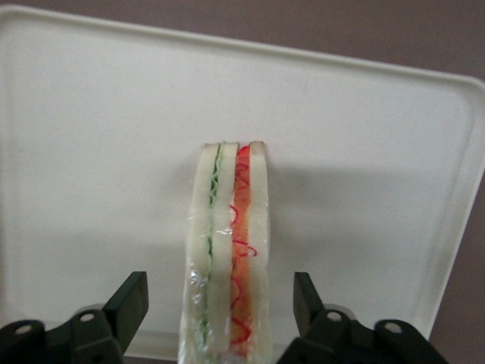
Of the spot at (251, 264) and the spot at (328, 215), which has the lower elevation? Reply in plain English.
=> The spot at (328, 215) is lower.
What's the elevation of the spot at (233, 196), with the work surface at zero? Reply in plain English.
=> It's 62 mm up.
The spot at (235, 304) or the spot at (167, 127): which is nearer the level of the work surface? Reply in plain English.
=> The spot at (167, 127) is lower.
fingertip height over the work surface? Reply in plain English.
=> The tips are 81 mm up.
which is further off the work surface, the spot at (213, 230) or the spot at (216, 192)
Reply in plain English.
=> It's the spot at (213, 230).
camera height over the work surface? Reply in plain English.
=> The camera is at 227 mm.
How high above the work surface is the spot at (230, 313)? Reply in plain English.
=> It's 95 mm up.
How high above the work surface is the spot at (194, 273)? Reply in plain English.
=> It's 87 mm up.
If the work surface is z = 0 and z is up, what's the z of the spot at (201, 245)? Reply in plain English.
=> Its height is 82 mm.
